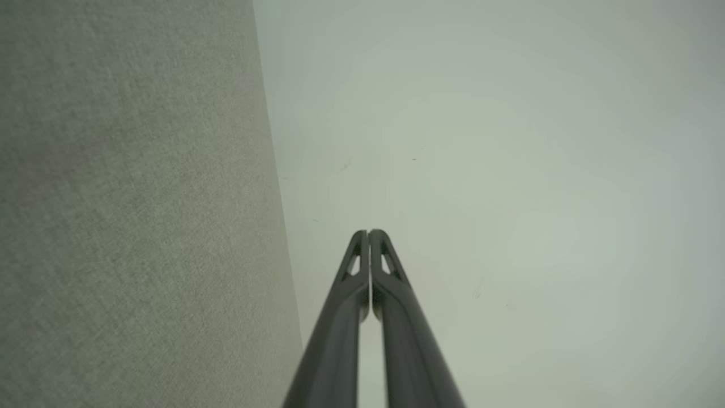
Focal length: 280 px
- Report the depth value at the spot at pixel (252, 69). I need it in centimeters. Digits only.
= 27.7
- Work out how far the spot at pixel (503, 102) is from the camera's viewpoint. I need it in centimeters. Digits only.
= 57.6
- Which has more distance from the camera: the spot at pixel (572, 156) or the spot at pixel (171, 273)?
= spot at pixel (572, 156)
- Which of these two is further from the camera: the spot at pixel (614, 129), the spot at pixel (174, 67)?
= spot at pixel (614, 129)
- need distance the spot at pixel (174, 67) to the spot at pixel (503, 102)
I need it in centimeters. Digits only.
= 59.6
